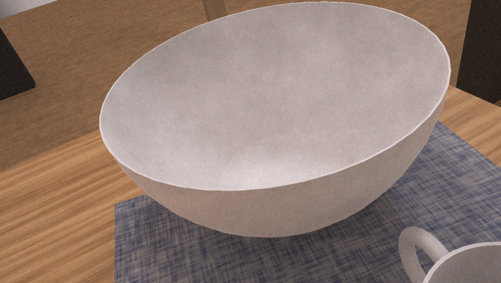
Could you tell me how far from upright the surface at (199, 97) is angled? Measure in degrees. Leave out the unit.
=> 28
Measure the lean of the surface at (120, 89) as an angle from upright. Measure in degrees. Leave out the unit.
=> 4
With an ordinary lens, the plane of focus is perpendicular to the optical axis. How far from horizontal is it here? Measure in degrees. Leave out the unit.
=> 52
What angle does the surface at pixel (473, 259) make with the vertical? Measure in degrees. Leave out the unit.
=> 0
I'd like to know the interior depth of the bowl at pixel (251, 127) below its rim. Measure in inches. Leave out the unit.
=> 4.7
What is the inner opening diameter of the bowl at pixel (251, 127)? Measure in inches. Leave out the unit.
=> 10.0
